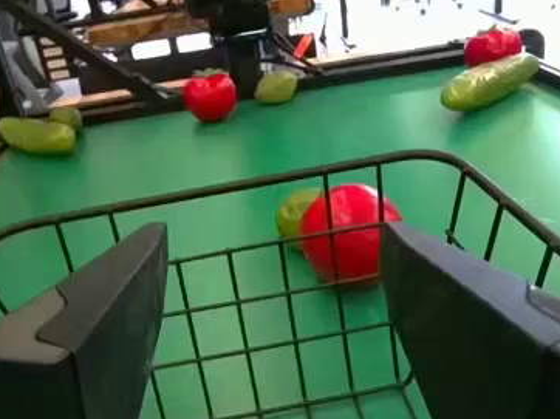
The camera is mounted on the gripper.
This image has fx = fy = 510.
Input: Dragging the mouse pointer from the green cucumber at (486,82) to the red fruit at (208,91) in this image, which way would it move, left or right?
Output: left
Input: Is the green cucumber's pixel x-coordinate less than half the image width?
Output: no
